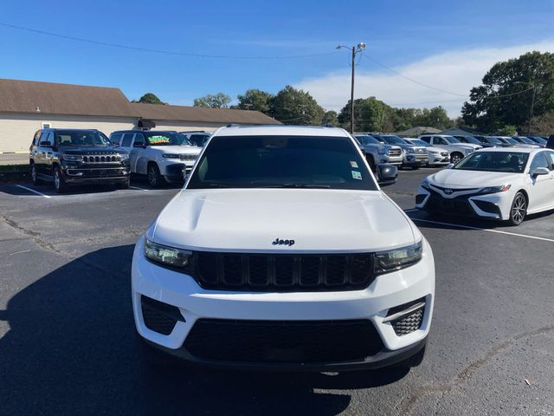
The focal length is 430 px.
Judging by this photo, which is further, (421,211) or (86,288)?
(421,211)

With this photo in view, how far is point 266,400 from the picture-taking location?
2.87 meters

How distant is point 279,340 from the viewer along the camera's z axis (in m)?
2.48

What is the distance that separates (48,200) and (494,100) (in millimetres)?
80055

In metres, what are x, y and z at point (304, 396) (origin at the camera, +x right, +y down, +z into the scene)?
(0.19, 1.28, 2.92)

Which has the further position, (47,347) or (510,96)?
(510,96)

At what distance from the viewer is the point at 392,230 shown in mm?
2789

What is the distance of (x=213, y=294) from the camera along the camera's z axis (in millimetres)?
2498

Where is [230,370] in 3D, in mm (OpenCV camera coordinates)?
(-266, 934, 2473)

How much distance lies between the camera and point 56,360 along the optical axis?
332 centimetres

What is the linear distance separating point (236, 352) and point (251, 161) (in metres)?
2.11

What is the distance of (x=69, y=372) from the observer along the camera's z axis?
125 inches

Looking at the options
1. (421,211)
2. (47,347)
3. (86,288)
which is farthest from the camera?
(421,211)

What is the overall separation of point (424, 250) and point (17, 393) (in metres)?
2.93

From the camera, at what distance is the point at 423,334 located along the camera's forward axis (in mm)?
2721

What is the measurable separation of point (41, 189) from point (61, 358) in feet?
40.4

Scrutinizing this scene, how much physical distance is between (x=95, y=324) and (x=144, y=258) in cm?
151

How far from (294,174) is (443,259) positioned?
3.23 metres

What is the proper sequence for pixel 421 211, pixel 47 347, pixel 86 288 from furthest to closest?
pixel 421 211 → pixel 86 288 → pixel 47 347

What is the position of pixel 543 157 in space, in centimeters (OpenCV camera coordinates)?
(598, -114, 966)

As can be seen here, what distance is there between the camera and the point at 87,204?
10820mm

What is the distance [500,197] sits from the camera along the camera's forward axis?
813 cm

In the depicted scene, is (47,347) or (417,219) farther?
(417,219)
